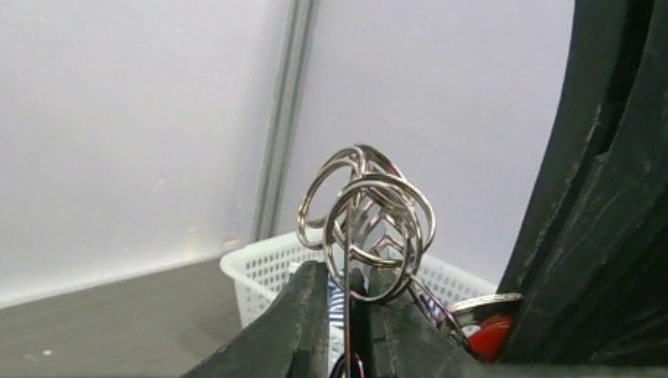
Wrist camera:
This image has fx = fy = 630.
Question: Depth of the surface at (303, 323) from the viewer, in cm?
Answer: 10.5

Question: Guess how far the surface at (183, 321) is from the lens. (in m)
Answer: 0.770

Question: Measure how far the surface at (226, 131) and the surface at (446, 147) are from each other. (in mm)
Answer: 323

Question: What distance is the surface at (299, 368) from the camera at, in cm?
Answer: 8.8

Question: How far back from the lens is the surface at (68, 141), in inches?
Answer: 29.9

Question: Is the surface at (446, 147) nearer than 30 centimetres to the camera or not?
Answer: no

